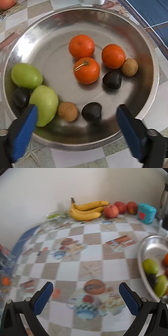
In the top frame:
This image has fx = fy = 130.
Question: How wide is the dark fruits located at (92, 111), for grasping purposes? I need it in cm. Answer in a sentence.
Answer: Measured across, the dark fruits located at (92, 111) comes to 2.5 centimetres.

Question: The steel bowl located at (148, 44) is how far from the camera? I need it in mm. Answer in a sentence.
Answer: The steel bowl located at (148, 44) appears at a camera distance of 169 millimetres.

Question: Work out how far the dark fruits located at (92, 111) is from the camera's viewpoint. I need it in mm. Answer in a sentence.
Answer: Looking through the camera, the dark fruits located at (92, 111) is about 156 millimetres away.

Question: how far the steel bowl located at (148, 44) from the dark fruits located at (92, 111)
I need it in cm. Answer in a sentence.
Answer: The straight-line distance between the steel bowl located at (148, 44) and the dark fruits located at (92, 111) is 12.3 centimetres.

